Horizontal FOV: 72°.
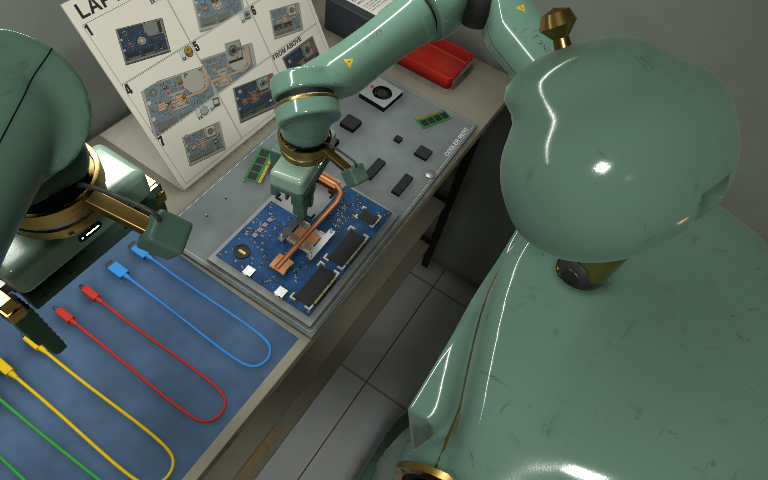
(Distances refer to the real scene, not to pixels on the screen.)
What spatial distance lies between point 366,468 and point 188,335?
2.096 ft

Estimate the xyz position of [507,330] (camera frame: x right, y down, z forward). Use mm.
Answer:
(92, 67, 390)

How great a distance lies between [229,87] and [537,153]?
71.6 centimetres

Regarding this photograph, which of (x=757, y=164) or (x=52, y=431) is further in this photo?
(x=757, y=164)

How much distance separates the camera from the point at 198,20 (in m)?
0.823

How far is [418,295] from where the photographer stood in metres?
1.732

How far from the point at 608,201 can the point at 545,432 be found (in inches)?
6.27

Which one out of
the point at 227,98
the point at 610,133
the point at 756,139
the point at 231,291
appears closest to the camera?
the point at 610,133

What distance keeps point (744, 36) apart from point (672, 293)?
710 millimetres

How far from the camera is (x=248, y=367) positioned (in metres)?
0.717

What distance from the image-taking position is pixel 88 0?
27.42 inches

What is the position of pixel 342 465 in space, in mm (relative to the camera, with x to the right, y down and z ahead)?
(-112, 606, 1412)

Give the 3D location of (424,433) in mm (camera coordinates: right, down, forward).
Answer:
(36, 174, 472)

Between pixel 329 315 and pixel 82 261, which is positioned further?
pixel 329 315

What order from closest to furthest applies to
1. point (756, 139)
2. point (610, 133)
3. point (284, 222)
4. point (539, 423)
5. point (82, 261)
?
1. point (610, 133)
2. point (539, 423)
3. point (82, 261)
4. point (284, 222)
5. point (756, 139)

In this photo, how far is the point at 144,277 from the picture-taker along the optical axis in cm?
76.8

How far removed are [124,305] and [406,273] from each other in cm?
98.2

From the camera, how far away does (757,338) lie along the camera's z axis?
14.63 inches

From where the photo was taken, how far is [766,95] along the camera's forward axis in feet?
2.980

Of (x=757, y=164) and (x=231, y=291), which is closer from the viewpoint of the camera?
(x=231, y=291)

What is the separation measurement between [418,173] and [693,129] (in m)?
0.671

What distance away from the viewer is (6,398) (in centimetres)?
65.3

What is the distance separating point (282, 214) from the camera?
83.5 centimetres
